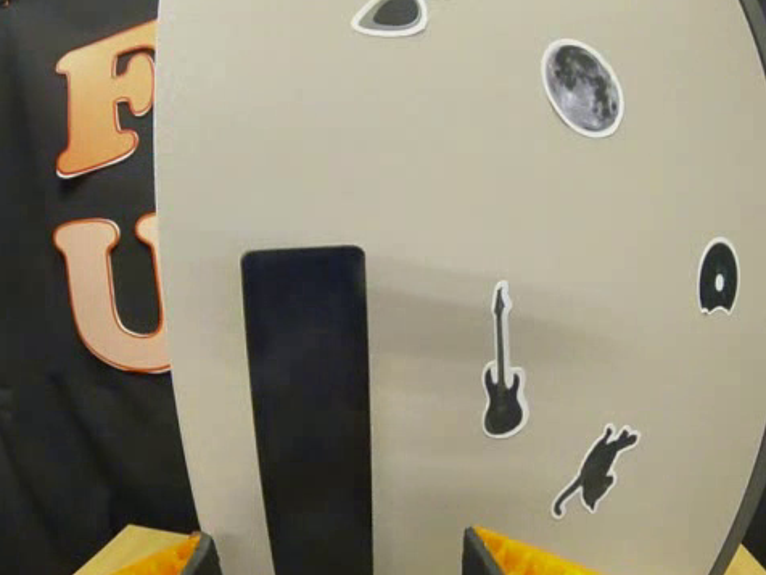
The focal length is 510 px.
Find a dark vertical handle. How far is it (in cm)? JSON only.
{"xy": [303, 284], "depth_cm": 14.6}
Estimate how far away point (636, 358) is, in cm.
16.9
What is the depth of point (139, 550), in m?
0.656
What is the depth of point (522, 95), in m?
0.149
